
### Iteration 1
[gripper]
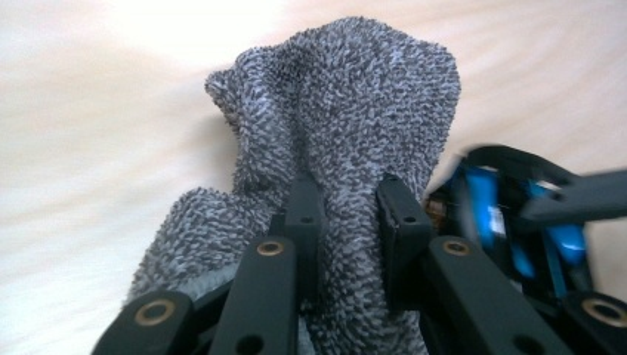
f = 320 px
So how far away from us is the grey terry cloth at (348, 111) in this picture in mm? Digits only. 85
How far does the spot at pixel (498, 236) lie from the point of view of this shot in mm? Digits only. 117
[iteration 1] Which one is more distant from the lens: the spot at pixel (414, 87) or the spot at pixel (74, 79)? spot at pixel (74, 79)
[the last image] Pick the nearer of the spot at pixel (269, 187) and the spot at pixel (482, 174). spot at pixel (269, 187)

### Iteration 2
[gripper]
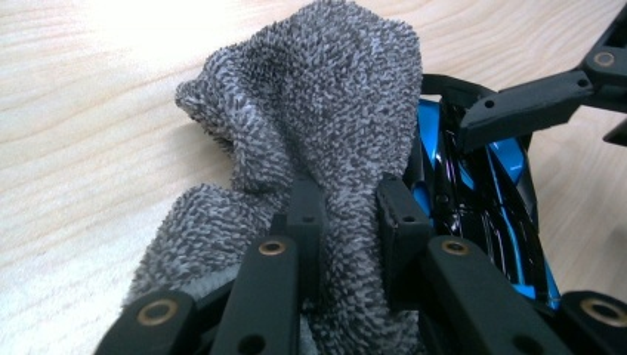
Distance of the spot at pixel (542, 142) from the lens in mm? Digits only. 195
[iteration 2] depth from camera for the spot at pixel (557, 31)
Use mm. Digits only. 266

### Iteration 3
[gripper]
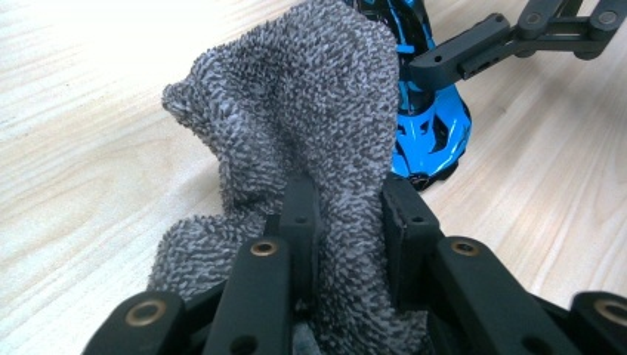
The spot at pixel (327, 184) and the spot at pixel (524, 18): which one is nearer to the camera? spot at pixel (327, 184)
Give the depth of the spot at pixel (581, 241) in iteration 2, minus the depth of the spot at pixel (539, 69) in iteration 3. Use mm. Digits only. -63

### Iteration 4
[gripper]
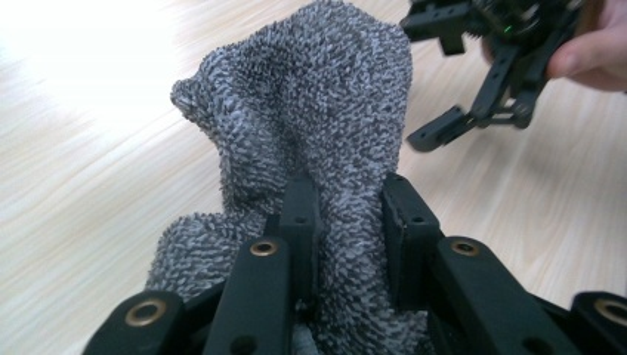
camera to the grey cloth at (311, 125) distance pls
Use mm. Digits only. 89
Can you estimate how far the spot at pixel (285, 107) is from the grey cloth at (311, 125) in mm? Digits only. 13
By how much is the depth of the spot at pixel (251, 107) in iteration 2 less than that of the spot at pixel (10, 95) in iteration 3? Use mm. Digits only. 56
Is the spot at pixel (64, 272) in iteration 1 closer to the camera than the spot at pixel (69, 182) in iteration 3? yes
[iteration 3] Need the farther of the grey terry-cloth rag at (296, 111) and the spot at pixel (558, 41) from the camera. spot at pixel (558, 41)
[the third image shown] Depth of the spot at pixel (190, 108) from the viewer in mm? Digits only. 97
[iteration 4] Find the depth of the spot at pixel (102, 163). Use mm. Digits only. 234
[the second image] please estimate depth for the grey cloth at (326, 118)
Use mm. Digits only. 83
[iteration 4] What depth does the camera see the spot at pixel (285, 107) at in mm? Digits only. 98
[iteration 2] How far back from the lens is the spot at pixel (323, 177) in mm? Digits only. 82
